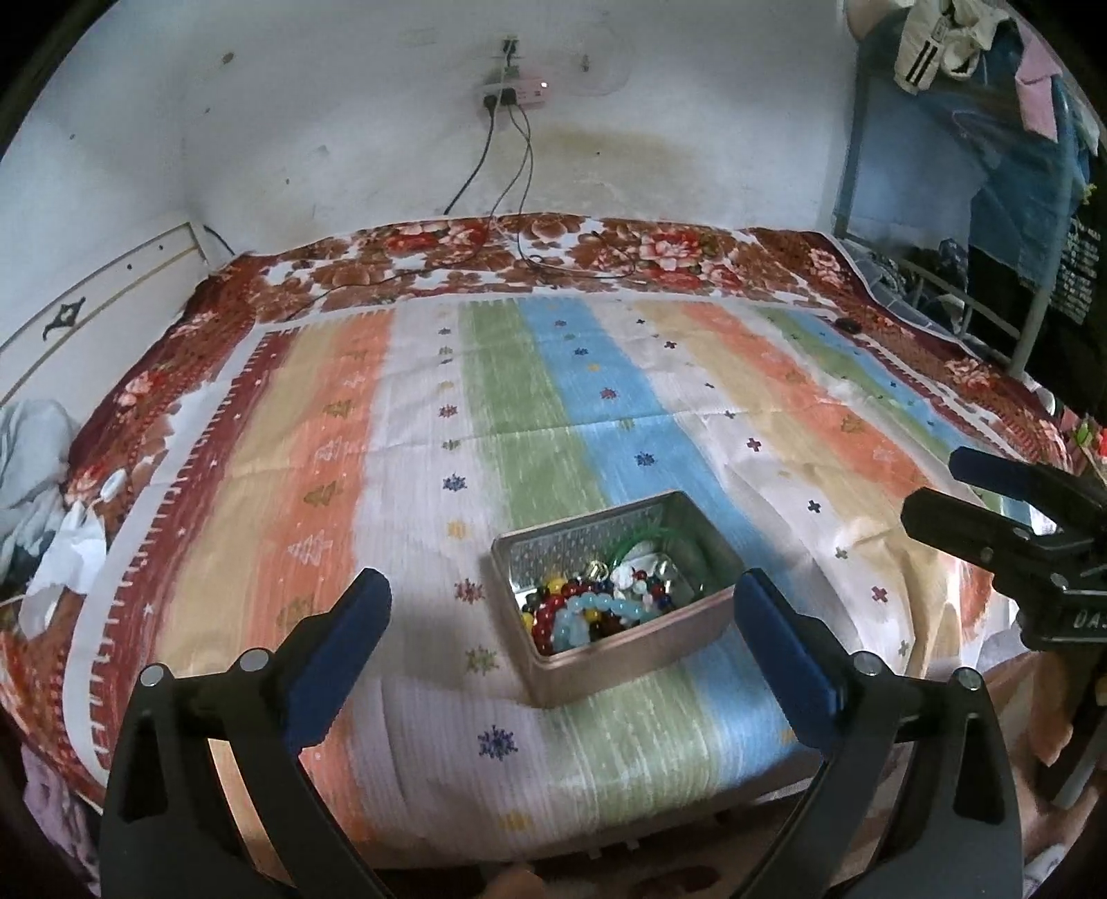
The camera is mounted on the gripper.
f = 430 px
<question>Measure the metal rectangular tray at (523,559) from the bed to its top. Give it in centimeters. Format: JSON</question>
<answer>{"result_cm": 6.4}</answer>
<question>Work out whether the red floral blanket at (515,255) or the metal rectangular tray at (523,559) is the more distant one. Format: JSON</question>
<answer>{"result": "red floral blanket"}</answer>
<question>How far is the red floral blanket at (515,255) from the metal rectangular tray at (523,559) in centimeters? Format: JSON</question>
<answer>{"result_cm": 86.6}</answer>
